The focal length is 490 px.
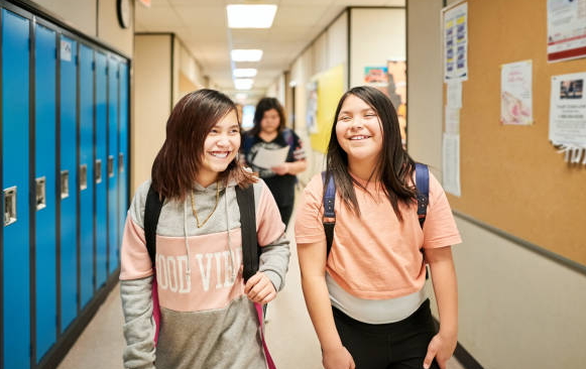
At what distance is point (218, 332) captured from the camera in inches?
49.6

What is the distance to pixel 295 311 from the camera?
351 cm

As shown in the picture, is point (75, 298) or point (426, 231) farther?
point (75, 298)

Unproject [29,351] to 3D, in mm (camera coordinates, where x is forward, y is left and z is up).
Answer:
(2355, 1279, -811)

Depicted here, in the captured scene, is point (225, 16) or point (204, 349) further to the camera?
point (225, 16)

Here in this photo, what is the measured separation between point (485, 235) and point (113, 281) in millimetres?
2937

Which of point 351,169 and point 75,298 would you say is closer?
point 351,169

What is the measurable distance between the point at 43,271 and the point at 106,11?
2.13 metres

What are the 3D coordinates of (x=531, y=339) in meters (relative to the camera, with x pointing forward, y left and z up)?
(2.03, -0.99, -0.65)

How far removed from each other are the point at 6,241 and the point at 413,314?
174 cm

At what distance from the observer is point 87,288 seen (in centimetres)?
329

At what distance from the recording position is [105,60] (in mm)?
3656

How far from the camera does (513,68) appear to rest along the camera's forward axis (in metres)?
2.10

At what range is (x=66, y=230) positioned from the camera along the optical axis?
2.87 m

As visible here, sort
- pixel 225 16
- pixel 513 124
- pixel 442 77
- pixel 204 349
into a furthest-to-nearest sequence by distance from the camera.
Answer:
pixel 225 16 → pixel 442 77 → pixel 513 124 → pixel 204 349

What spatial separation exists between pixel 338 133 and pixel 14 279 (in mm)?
1703

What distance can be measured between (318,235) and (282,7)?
5.38 metres

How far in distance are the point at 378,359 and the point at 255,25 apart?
21.8 feet

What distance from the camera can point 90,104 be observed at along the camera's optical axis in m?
3.30

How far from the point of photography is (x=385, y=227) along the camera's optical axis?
1325 millimetres

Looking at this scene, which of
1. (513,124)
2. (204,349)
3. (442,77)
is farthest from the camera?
(442,77)

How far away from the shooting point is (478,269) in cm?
247

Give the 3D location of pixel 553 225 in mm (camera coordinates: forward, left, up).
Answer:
(1860, -991, -156)
